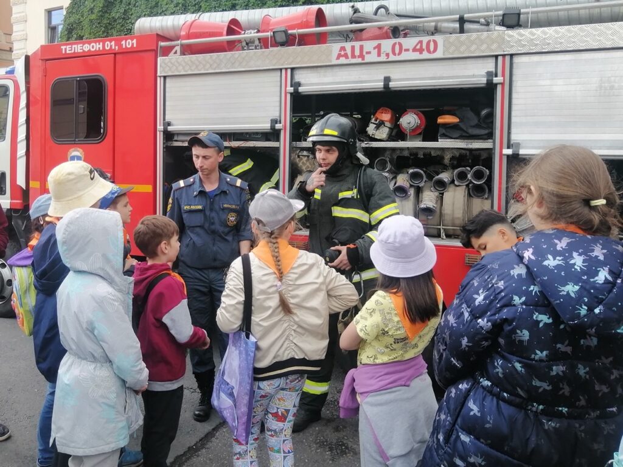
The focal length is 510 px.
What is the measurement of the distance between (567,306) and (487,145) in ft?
7.99

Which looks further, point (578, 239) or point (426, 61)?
point (426, 61)

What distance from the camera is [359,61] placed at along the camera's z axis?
11.8ft

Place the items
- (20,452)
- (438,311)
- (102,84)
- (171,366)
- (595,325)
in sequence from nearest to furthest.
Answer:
(595,325), (438,311), (171,366), (20,452), (102,84)

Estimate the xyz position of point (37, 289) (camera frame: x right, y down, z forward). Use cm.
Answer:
(-127, 26, 236)

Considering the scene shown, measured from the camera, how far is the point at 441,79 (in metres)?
3.41

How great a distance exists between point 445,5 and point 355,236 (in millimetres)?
2507

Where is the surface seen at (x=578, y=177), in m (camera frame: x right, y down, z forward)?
(0.69, -0.14, 1.32)

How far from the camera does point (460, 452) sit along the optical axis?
4.65 feet

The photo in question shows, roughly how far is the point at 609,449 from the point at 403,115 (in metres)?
3.07

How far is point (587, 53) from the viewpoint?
3086mm

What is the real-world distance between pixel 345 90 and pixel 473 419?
275 centimetres

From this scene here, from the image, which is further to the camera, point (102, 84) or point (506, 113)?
point (102, 84)

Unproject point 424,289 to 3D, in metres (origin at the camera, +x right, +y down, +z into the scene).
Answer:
(0.44, 0.22, 1.97)

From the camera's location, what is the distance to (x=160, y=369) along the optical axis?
247cm

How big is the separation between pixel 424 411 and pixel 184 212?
2.12 m

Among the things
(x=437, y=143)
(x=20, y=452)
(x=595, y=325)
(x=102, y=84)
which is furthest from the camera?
(x=102, y=84)

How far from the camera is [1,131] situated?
17.9 feet

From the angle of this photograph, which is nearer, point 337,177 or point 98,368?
point 98,368

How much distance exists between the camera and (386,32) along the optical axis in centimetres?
379

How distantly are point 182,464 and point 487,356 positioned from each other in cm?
212

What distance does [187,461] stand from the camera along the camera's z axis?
2.88 meters

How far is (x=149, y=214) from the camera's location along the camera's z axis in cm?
453
